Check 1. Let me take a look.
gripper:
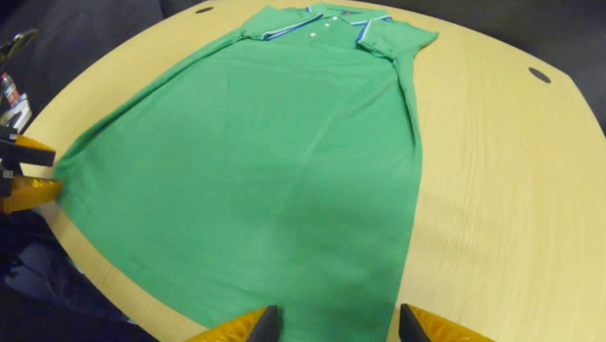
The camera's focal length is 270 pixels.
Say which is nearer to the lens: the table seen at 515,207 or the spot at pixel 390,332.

spot at pixel 390,332

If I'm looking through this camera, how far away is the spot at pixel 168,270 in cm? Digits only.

16.3

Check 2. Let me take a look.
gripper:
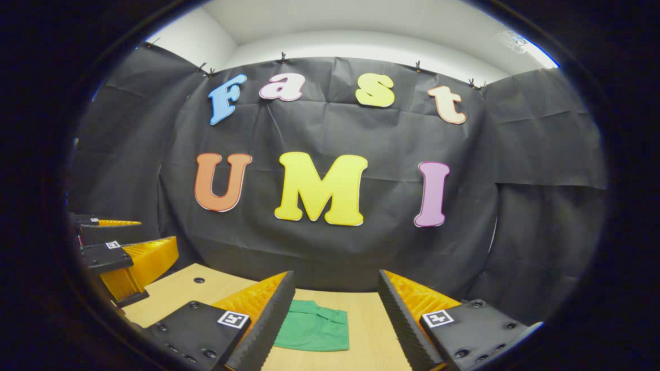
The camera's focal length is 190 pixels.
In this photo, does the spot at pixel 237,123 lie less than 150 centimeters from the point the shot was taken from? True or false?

true

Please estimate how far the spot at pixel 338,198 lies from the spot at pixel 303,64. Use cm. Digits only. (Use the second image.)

92.2

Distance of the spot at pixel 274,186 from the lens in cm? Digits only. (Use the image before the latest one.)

19.9

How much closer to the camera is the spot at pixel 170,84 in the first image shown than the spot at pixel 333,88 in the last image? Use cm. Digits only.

52.0

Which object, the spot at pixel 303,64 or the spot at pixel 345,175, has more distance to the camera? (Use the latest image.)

spot at pixel 303,64

